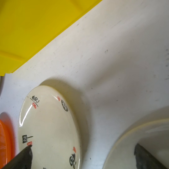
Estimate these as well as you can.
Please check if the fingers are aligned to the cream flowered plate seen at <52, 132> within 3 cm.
no
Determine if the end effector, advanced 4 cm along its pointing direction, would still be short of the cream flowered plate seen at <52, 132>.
yes
